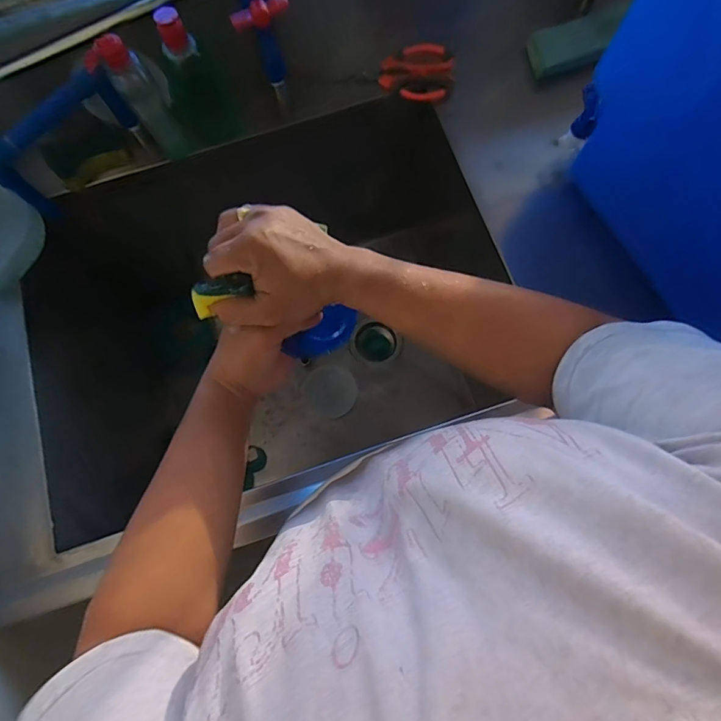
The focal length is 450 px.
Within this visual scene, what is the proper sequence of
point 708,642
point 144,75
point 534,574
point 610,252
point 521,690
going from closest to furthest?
point 708,642 → point 521,690 → point 534,574 → point 144,75 → point 610,252

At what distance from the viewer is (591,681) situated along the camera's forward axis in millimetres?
145

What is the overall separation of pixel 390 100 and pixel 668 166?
377 mm

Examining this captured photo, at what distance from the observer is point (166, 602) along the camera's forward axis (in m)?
0.286

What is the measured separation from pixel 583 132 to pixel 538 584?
1.794 ft

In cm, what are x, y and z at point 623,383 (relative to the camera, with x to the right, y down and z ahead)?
(15.2, 1.4, 25.6)

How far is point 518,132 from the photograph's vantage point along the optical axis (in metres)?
0.633

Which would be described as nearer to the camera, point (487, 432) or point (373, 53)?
point (487, 432)

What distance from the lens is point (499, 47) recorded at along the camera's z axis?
0.627 metres

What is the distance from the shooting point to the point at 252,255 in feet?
1.065

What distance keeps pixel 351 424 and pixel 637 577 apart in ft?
2.424

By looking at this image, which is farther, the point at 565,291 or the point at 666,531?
the point at 565,291

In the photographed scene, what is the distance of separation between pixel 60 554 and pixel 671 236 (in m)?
0.761

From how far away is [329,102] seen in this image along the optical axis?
25.84 inches

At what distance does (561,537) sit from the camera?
0.179 meters

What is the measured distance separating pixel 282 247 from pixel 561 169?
0.463 m

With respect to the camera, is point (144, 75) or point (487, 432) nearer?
point (487, 432)

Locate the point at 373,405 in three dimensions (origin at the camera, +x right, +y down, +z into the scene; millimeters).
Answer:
(26, 90, 885)

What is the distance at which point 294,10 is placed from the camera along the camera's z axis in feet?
1.873

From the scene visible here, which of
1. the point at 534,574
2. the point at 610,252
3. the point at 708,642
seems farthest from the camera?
the point at 610,252

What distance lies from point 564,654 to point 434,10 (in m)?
0.714

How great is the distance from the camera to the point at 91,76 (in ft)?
1.656

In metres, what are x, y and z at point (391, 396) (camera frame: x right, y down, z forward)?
(0.061, 0.070, 0.877)
